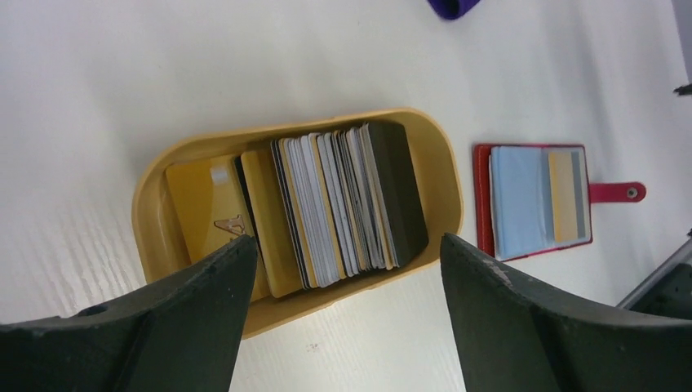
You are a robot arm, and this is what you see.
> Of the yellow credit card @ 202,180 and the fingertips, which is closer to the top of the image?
the yellow credit card @ 202,180
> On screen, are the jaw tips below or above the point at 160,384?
above
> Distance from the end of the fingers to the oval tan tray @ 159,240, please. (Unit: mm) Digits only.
101
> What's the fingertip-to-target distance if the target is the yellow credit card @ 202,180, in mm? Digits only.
97
